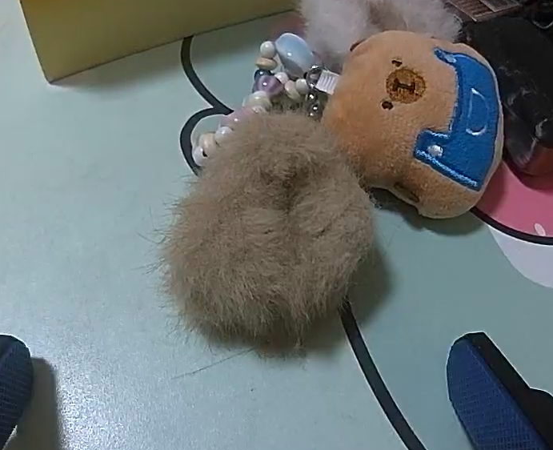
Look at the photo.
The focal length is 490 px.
The picture puts the spot at x=524, y=137 at a depth of 5.5 inches.
The spot at x=175, y=198 has a depth from the camera of 5.5 inches.
The distance between the lens and the spot at x=306, y=153 is 4.3 inches.
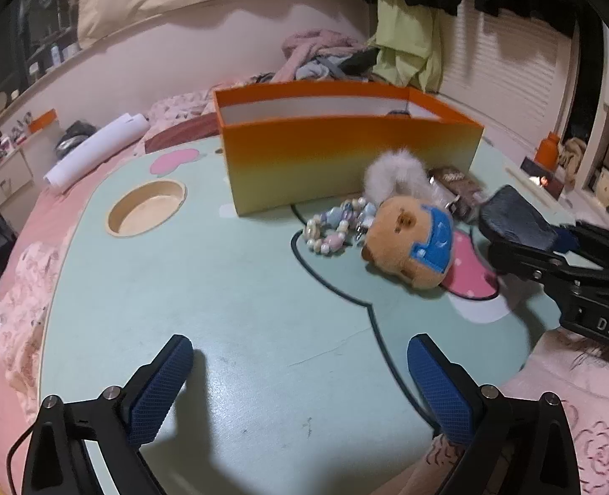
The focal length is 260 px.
The picture puts the spot at x=462, y=154 at a depth of 8.4 inches.
The spot at x=100, y=154 has a depth from the camera of 29.1 inches.
The distance between the lens and the spot at x=386, y=145 is 7.2 inches.
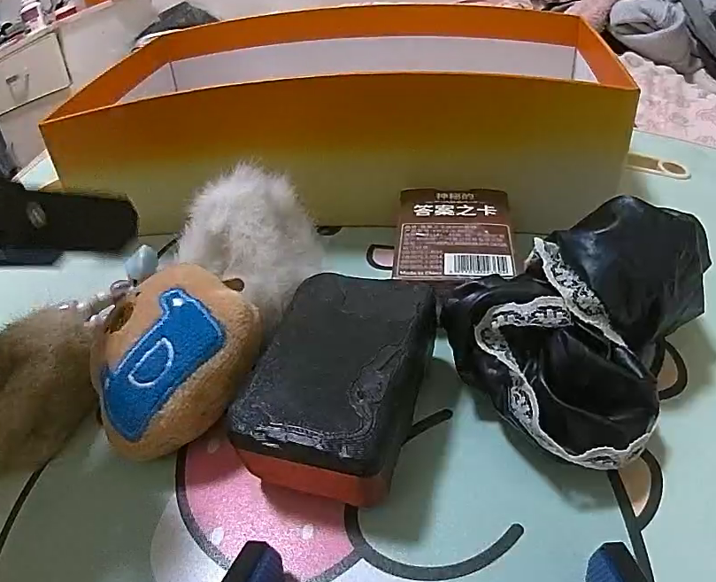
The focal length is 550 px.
The picture puts the spot at x=548, y=485 at a depth of 5.1 inches.
The spot at x=676, y=568 has a depth from the camera of 4.2 inches.
The distance between the lens and the spot at x=710, y=528 is 4.5 inches.
